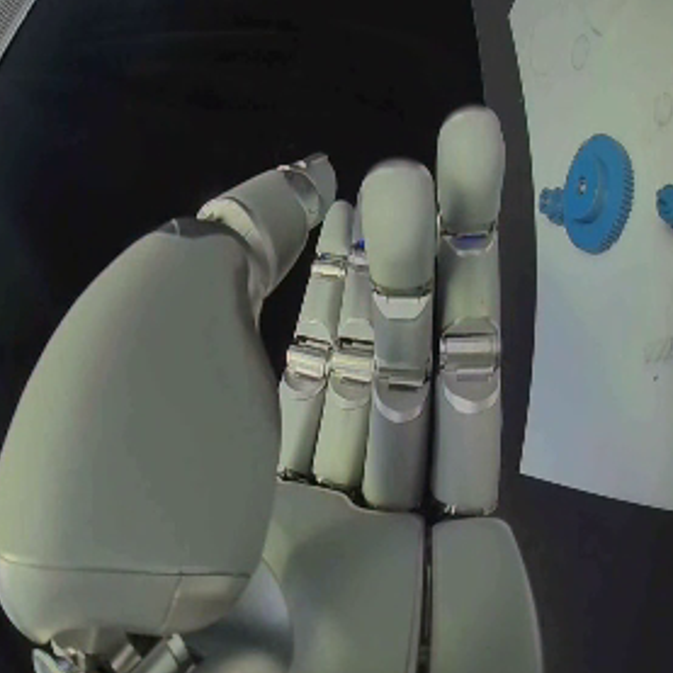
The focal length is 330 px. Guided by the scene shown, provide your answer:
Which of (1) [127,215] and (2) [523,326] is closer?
(2) [523,326]

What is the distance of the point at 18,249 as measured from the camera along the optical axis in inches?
21.42

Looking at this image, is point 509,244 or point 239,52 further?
point 239,52

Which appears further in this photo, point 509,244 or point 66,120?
point 66,120

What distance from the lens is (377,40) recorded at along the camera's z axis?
62.5 cm

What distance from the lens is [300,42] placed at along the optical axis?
2.033 ft

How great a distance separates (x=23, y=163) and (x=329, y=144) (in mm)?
833

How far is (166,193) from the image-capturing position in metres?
0.584

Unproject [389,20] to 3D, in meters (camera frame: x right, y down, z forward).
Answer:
(0.159, -0.568, 0.630)

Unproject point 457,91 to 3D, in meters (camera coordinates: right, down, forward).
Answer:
(0.283, -0.402, 0.620)

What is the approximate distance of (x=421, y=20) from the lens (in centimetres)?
63.1

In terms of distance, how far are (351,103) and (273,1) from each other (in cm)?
31.9

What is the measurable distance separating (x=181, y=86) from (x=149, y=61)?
0.135 meters

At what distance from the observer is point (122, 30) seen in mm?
612

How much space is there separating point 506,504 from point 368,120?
0.579 m

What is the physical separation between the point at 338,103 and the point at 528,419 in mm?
577

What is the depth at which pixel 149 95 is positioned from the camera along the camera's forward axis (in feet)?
1.963

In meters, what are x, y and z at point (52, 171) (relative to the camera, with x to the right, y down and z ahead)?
(-0.697, -0.327, 0.569)

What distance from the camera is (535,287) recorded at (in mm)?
279

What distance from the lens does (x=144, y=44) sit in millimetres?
609

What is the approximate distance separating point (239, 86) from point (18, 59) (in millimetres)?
927
